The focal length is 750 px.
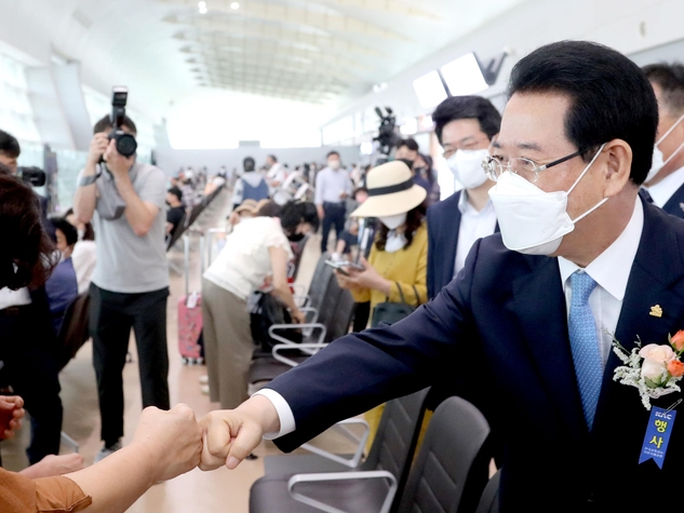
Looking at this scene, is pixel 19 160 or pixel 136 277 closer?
pixel 136 277

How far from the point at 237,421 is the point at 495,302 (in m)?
0.59

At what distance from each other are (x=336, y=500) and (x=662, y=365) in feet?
5.79

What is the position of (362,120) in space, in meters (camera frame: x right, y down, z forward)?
(0.78, -5.38, 30.07)

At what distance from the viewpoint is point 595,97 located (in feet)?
4.41

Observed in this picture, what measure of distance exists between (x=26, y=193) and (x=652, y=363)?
1606 millimetres

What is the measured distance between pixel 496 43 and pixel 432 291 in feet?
38.2

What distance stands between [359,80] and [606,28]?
25545 millimetres

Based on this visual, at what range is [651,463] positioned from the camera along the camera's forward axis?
4.45ft

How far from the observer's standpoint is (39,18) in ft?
53.6

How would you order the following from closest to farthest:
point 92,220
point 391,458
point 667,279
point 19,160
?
1. point 667,279
2. point 391,458
3. point 92,220
4. point 19,160

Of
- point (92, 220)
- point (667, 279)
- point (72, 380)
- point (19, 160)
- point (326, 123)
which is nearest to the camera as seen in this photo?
point (667, 279)

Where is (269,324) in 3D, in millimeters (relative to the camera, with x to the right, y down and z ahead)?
(-514, 481, 5275)

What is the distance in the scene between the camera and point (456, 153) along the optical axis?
2.95m

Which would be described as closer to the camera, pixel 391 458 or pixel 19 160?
pixel 391 458

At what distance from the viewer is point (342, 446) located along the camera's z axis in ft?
15.0

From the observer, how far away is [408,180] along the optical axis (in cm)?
360

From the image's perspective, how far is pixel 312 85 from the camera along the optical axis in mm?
44553

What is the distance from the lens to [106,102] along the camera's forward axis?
26182 millimetres

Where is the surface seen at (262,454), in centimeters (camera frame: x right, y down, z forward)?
(-47, 117, 440)

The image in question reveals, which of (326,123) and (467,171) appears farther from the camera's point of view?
(326,123)

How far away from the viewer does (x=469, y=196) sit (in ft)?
9.58

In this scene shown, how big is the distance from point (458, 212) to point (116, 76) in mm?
26846
